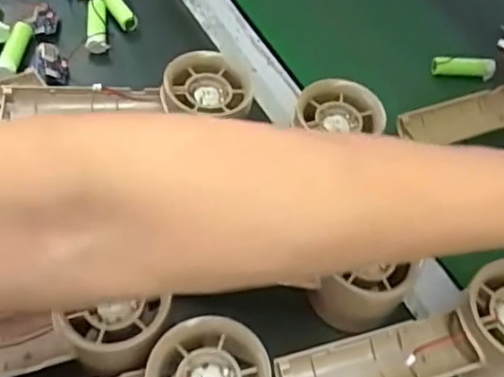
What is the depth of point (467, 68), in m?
0.472
